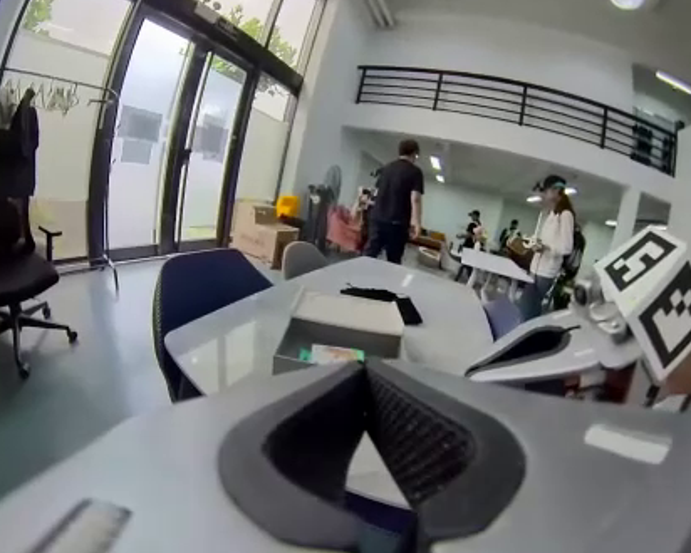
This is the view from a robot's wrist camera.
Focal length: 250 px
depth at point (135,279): 1.9 meters
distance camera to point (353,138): 4.4 meters
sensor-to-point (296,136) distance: 3.3 meters
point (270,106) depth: 2.9 meters
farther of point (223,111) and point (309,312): point (223,111)
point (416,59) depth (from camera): 3.2 meters
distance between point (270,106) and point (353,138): 1.9 meters
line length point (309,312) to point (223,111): 3.0 meters
